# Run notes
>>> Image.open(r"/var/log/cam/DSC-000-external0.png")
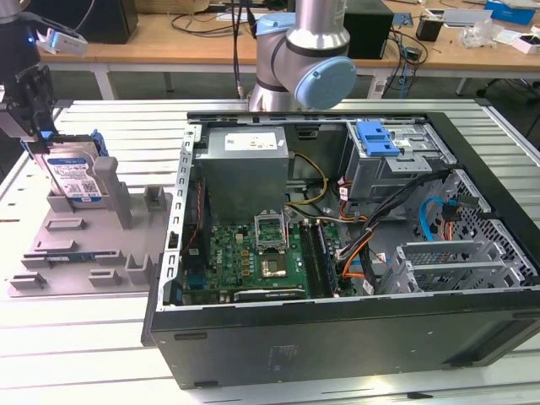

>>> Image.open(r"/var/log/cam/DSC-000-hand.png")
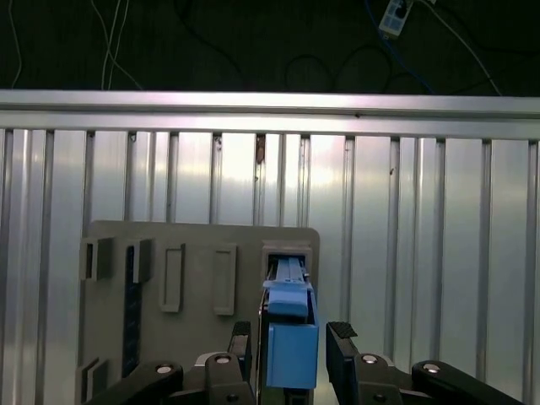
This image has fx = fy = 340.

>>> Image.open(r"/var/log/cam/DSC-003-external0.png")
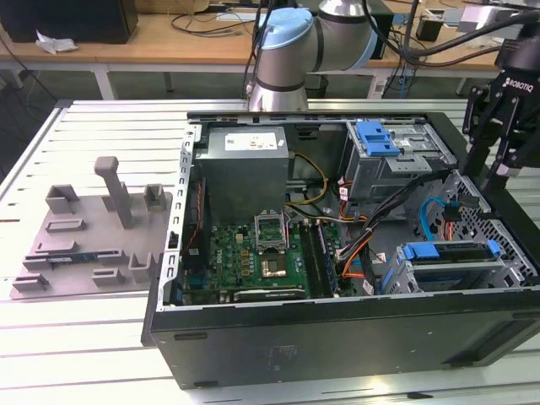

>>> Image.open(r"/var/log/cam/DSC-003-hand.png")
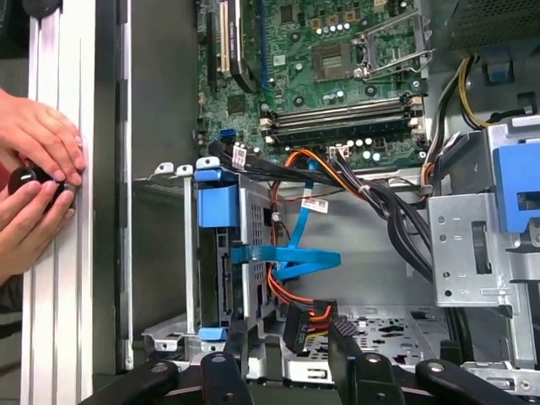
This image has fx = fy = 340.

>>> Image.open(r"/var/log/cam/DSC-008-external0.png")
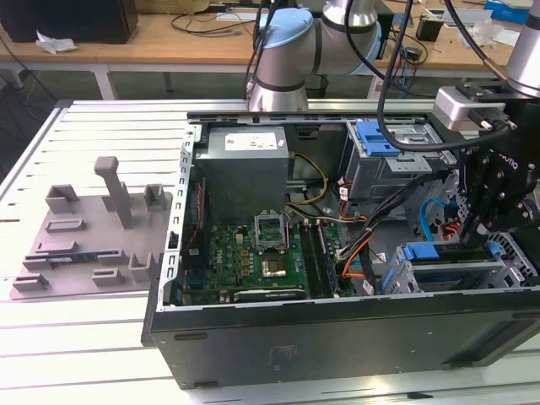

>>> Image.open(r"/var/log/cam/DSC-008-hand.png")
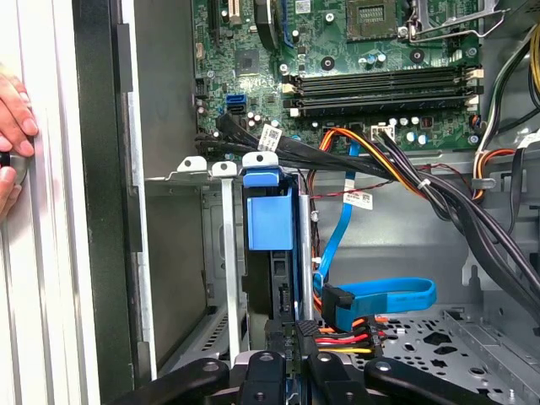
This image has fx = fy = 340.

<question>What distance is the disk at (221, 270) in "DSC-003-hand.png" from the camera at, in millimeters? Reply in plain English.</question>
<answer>Roughly 227 mm from the viewpoint.</answer>
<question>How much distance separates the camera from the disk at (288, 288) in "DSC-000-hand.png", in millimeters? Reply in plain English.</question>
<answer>That's 146 mm.</answer>
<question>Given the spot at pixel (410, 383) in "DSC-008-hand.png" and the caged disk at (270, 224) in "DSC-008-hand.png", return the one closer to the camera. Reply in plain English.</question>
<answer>The spot at pixel (410, 383) in "DSC-008-hand.png", by the look of it.</answer>
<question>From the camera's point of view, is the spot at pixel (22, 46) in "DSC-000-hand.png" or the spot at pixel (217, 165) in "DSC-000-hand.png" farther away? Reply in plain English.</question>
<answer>It's the spot at pixel (22, 46) in "DSC-000-hand.png".</answer>
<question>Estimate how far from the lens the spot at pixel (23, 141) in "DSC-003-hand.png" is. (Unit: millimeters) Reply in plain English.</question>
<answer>419 mm, roughly.</answer>
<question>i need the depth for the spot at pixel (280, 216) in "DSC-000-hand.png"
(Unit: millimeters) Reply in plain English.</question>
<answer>Its depth is about 303 mm.</answer>
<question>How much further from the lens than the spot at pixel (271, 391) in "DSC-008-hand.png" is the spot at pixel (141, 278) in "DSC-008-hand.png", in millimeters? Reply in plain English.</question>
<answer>It's 75 mm deeper.</answer>
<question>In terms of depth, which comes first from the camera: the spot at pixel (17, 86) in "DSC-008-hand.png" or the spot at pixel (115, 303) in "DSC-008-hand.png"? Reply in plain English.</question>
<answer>I'd say the spot at pixel (115, 303) in "DSC-008-hand.png".</answer>
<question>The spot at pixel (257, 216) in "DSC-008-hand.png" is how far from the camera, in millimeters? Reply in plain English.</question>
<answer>Around 163 mm.</answer>
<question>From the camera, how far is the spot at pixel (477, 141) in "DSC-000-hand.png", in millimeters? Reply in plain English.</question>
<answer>The camera is 294 mm from the spot at pixel (477, 141) in "DSC-000-hand.png".</answer>
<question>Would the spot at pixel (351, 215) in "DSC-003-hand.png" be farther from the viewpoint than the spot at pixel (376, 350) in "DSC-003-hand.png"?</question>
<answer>yes</answer>
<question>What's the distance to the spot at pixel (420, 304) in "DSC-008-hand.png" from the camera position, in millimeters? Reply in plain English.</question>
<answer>172 mm or so.</answer>
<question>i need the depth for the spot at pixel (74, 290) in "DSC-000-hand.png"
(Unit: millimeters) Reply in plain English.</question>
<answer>Close to 309 mm.</answer>
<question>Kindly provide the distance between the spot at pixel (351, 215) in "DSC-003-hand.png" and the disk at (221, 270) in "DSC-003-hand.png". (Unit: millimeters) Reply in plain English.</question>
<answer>Estimated: 180 mm.</answer>
